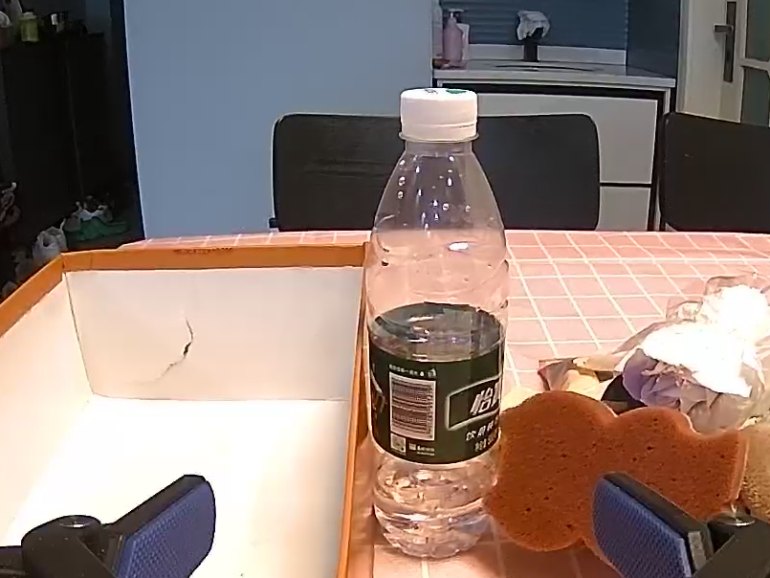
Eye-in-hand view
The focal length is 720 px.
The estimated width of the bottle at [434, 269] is 61 mm.
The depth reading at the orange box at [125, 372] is 471 mm.
